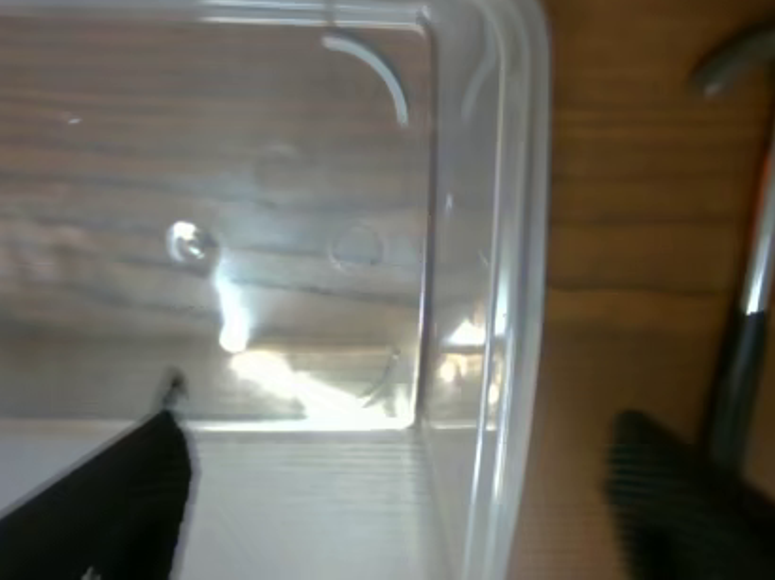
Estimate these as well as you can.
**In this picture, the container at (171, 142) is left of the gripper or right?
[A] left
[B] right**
A

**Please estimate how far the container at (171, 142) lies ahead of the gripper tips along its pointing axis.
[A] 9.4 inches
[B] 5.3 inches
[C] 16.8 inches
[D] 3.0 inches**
B

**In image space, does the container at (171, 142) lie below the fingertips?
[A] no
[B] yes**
A

